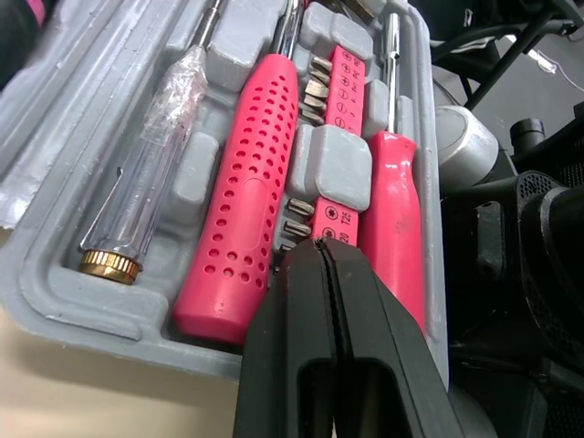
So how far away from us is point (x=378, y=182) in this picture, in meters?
0.126 meters.
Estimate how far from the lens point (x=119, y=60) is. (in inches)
4.0 inches.
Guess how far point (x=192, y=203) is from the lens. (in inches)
3.9 inches.
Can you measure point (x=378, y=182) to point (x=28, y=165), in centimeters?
10.1 centimeters.
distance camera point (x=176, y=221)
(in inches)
3.9 inches.
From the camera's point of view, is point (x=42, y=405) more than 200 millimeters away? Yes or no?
No.
